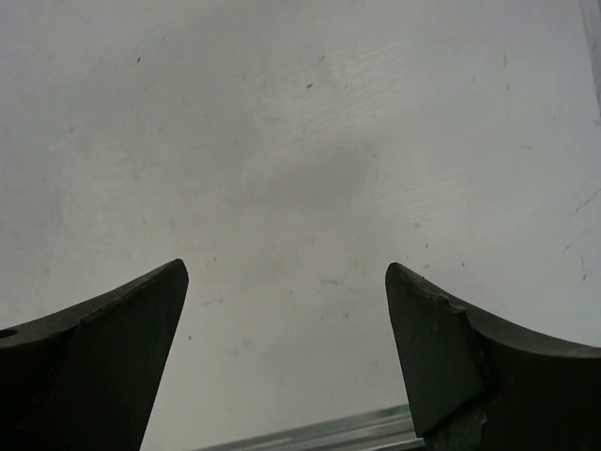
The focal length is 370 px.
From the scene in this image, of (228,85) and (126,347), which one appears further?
(228,85)

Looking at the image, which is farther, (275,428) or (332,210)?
(275,428)

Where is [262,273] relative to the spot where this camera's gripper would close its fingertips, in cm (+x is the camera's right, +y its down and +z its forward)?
(-2.8, 2.1, 17.8)

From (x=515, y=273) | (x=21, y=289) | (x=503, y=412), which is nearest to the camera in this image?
(x=503, y=412)

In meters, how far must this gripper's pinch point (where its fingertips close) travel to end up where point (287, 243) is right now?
0.168

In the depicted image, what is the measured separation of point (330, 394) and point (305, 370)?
3.5cm

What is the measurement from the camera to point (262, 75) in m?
0.282

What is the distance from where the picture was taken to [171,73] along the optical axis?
0.946 feet

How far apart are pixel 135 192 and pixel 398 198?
0.733 ft

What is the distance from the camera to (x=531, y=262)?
30.0 centimetres

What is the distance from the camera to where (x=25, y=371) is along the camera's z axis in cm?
6.4

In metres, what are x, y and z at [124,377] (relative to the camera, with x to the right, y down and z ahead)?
(-0.048, 0.040, 0.100)

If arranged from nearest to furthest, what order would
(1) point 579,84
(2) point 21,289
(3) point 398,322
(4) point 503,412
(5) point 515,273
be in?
(4) point 503,412, (3) point 398,322, (1) point 579,84, (5) point 515,273, (2) point 21,289

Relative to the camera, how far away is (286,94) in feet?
0.931

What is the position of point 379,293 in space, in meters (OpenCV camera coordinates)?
(0.069, 0.054, 0.321)

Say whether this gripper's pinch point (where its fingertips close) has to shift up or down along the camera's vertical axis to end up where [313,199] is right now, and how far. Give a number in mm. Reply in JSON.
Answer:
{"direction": "up", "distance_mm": 42}

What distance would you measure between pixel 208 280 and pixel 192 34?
0.203 m

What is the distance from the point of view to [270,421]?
1.217 feet

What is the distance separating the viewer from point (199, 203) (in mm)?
315

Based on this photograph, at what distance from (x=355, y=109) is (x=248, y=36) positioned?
0.320ft

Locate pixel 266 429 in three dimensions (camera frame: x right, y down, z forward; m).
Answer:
(-0.036, 0.204, 0.375)

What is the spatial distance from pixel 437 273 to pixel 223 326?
0.199 meters

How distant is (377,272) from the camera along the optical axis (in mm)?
316

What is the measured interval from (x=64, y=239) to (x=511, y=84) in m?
0.397

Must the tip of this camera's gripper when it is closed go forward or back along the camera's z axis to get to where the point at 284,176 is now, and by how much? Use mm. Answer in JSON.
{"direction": "forward", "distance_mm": 152}

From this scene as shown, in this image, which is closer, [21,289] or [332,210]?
[332,210]

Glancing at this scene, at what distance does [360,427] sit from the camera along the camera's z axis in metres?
0.362
